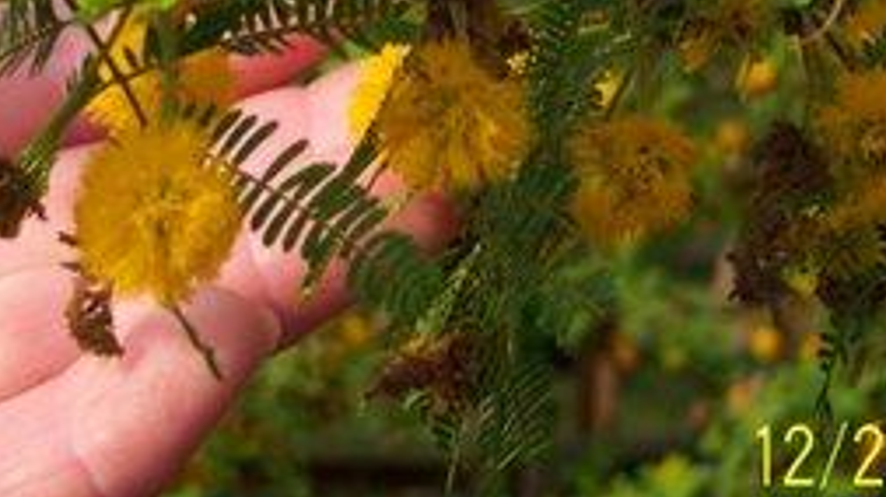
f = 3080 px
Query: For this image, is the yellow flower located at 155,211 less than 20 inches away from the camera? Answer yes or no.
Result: yes
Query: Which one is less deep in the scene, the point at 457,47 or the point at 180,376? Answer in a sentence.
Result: Comparing the point at 457,47 and the point at 180,376, the smaller distance from the camera belongs to the point at 457,47.
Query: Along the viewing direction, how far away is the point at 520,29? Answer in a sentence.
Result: Relative to the camera, the point at 520,29 sits at a depth of 11.0 inches.
